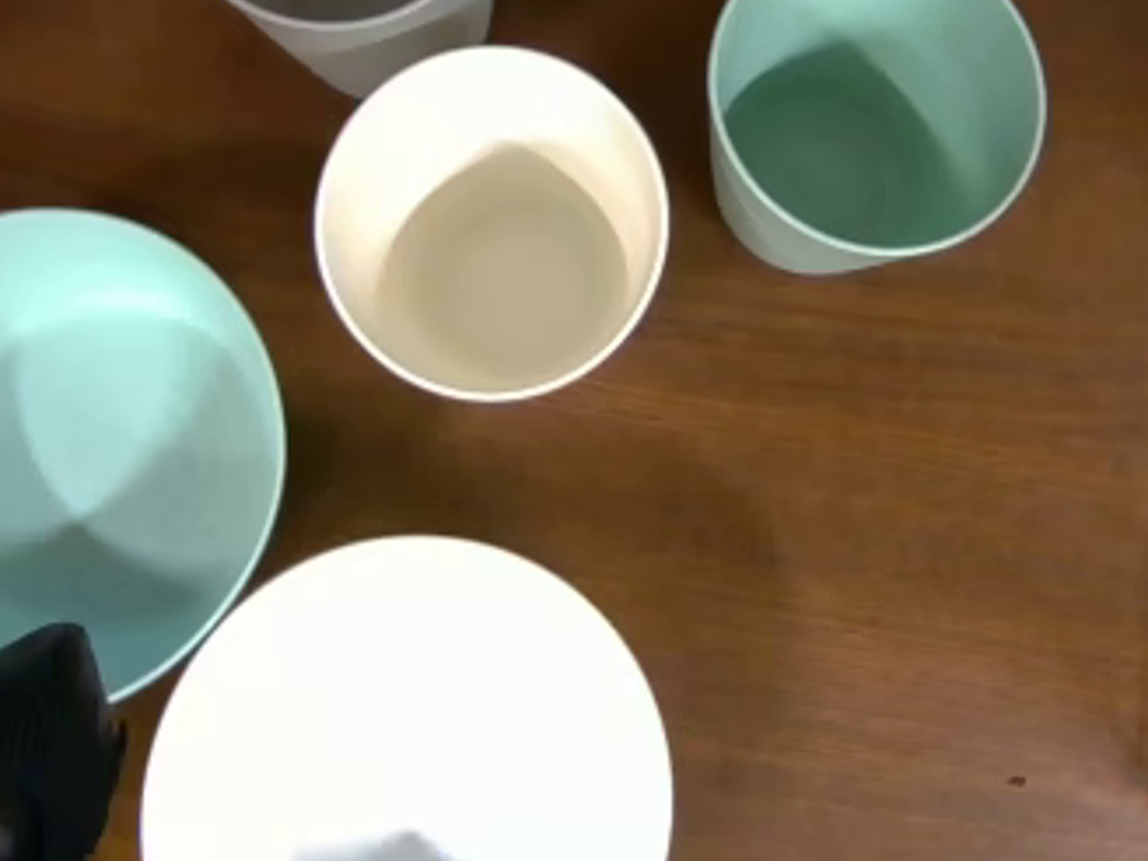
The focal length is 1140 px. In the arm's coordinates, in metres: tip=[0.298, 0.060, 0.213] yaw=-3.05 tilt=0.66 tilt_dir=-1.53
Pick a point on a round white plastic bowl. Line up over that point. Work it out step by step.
Round white plastic bowl: at (404, 740)
Spot straight below the gripper: (626, 567)
Gap right in the picture: about -0.058 m
Gap up in the picture: about -0.045 m
Picture right, in the arm's axes = (cos(yaw), sin(yaw)) = (cos(-3.05), sin(-3.05)) = (-0.996, -0.091)
Picture up, in the arm's axes = (-sin(yaw), cos(yaw)) = (0.091, -0.996)
Move = gap right * picture right + gap up * picture up = -0.058 * (-0.996, -0.091) + (-0.045) * (0.091, -0.996) = (0.054, 0.050) m
Goal = tip + move = (0.298, 0.060) + (0.054, 0.050) = (0.352, 0.110) m
Distance to move = sqrt(0.054^2 + 0.050^2) = 0.074 m
Lined up already (within 0.02 m)? 0.074 >= 0.02, so no
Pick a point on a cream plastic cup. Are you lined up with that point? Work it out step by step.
Cream plastic cup: at (488, 218)
Spot straight below the gripper: (626, 567)
Gap right in the picture: about -0.041 m
Gap up in the picture: about 0.096 m
Picture right, in the arm's axes = (cos(yaw), sin(yaw)) = (cos(-3.05), sin(-3.05)) = (-0.996, -0.091)
Picture up, in the arm's axes = (-sin(yaw), cos(yaw)) = (0.091, -0.996)
Move = gap right * picture right + gap up * picture up = -0.041 * (-0.996, -0.091) + 0.096 * (0.091, -0.996) = (0.050, -0.092) m
Goal = tip + move = (0.298, 0.060) + (0.050, -0.092) = (0.348, -0.032) m
Distance to move = sqrt(0.050^2 + (-0.092)^2) = 0.105 m
Lined up (within 0.02 m)? 0.105 >= 0.02, so no
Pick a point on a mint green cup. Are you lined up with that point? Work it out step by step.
Mint green cup: at (876, 92)
Spot straight below the gripper: (626, 567)
Gap right in the picture: about 0.068 m
Gap up in the picture: about 0.133 m
Picture right, in the arm's axes = (cos(yaw), sin(yaw)) = (cos(-3.05), sin(-3.05)) = (-0.996, -0.091)
Picture up, in the arm's axes = (-sin(yaw), cos(yaw)) = (0.091, -0.996)
Move = gap right * picture right + gap up * picture up = 0.068 * (-0.996, -0.091) + 0.133 * (0.091, -0.996) = (-0.056, -0.139) m
Goal = tip + move = (0.298, 0.060) + (-0.056, -0.139) = (0.242, -0.079) m
Distance to move = sqrt((-0.056)^2 + (-0.139)^2) = 0.150 m
Lined up (within 0.02 m)? 0.150 >= 0.02, so no
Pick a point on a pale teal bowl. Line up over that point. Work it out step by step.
Pale teal bowl: at (29, 449)
Spot straight below the gripper: (626, 567)
Gap right in the picture: about -0.165 m
Gap up in the picture: about 0.029 m
Picture right, in the arm's axes = (cos(yaw), sin(yaw)) = (cos(-3.05), sin(-3.05)) = (-0.996, -0.091)
Picture up, in the arm's axes = (-sin(yaw), cos(yaw)) = (0.091, -0.996)
Move = gap right * picture right + gap up * picture up = -0.165 * (-0.996, -0.091) + 0.029 * (0.091, -0.996) = (0.167, -0.014) m
Goal = tip + move = (0.298, 0.060) + (0.167, -0.014) = (0.465, 0.046) m
Distance to move = sqrt(0.167^2 + (-0.014)^2) = 0.168 m
Lined up already (within 0.02 m)? 0.168 >= 0.02, so no
